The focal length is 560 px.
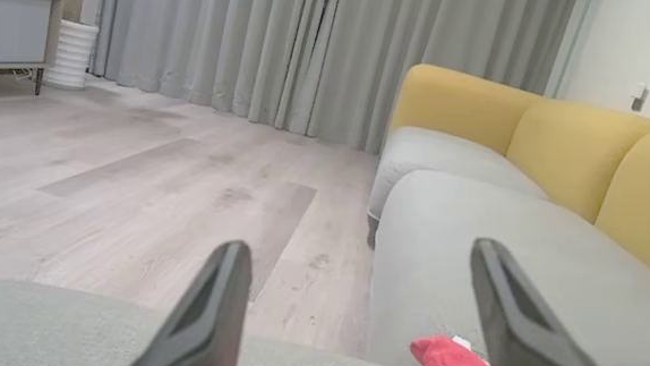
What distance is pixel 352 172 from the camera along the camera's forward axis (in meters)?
2.919

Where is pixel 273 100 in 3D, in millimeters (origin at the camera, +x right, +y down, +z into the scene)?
(-329, -536, 3692)

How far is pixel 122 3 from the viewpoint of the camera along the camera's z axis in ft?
12.011

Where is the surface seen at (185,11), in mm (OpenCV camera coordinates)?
(-883, -1086, 3646)

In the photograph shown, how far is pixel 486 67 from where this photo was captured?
353.2cm

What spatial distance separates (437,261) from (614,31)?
7.765 feet

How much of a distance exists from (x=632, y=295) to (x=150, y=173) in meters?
1.640

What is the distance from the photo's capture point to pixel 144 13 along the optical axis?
365.7cm

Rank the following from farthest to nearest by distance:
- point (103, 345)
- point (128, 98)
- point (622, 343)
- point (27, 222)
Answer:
point (128, 98)
point (27, 222)
point (622, 343)
point (103, 345)

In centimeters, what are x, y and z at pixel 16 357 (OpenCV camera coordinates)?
(-19.2, 10.9, 34.7)

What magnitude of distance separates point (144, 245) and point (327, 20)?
2499 millimetres

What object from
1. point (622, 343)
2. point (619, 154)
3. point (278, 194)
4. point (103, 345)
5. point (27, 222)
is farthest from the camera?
point (278, 194)

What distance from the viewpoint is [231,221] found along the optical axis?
69.63 inches

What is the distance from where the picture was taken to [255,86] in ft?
12.053

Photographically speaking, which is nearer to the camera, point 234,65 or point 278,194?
point 278,194

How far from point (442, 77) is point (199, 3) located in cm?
172.9

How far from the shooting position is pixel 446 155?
6.506ft

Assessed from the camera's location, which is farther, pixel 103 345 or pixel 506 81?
pixel 506 81

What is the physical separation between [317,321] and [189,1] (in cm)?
290.1

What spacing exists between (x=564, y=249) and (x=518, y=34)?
280.4cm

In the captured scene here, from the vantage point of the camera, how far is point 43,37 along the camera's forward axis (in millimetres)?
2670

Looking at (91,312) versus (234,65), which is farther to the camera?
(234,65)

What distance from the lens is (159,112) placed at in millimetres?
3125
